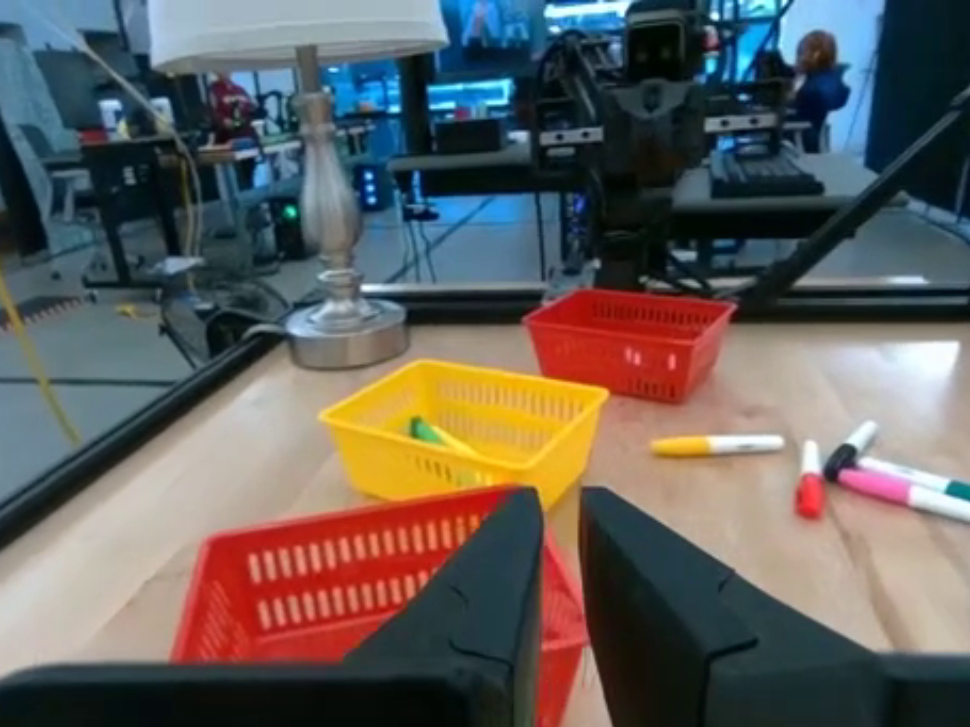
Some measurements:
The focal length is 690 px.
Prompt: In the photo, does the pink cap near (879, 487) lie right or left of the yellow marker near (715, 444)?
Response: Right.

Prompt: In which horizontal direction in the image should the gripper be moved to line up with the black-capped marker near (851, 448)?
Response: Right.

